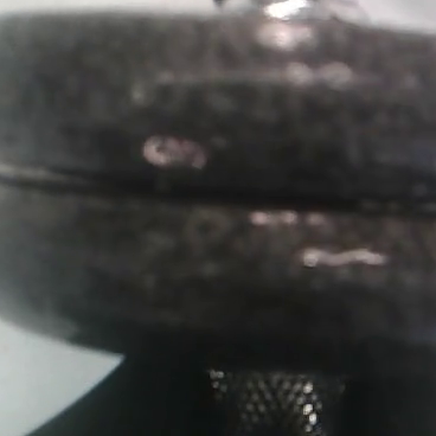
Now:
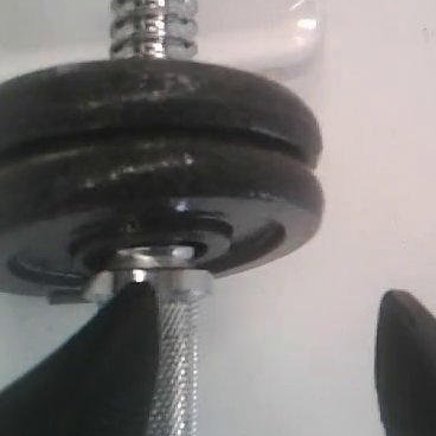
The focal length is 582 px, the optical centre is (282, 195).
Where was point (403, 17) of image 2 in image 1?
out of view
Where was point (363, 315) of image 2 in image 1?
out of view
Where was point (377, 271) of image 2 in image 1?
out of view
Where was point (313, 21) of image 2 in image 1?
out of view
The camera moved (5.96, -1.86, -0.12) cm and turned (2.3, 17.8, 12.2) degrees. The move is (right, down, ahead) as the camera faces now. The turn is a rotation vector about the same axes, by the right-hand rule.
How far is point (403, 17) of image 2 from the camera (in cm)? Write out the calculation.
Same point in image 1: out of view, so can't triangulate
Estimated depth ≈ 34.0 cm
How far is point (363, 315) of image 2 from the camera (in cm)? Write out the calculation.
Same point in image 1: out of view, so can't triangulate
Estimated depth ≈ 26.9 cm
